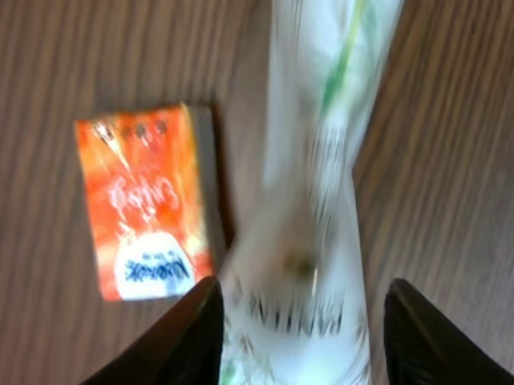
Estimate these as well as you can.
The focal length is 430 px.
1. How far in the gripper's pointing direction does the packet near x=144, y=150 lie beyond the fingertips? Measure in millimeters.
74 millimeters
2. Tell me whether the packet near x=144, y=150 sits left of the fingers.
yes
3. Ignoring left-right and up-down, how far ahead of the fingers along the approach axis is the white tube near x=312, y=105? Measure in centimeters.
7.4 centimeters
